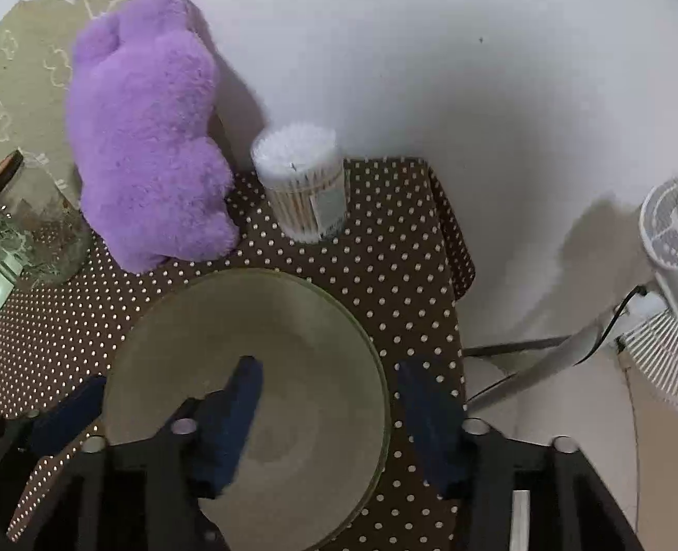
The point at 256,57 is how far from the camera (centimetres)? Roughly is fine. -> About 20 centimetres.
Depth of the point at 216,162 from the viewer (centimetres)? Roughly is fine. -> Looks like 19 centimetres.
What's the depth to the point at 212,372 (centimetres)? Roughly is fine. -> Looks like 14 centimetres.
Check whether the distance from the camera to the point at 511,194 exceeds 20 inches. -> No
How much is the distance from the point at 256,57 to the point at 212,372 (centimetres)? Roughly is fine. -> Roughly 23 centimetres.
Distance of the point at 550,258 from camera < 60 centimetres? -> Yes
